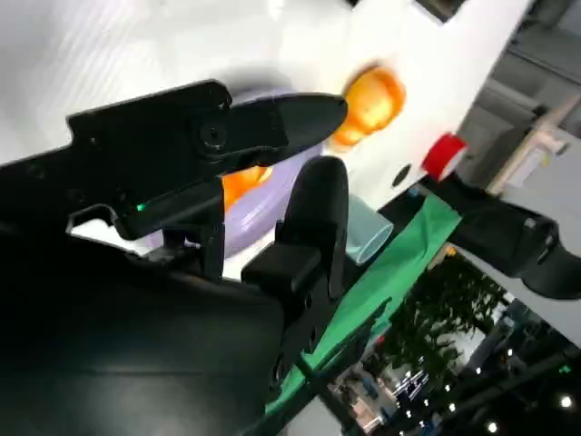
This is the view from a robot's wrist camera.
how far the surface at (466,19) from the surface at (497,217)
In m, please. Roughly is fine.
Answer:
about 1.05 m
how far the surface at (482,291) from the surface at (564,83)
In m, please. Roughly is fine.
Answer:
about 2.50 m
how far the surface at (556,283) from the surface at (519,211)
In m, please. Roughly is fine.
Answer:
about 0.28 m
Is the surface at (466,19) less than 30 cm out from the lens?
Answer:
no
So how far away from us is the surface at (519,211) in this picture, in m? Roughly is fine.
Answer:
about 1.32 m
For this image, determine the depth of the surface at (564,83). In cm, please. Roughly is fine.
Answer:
about 183 cm
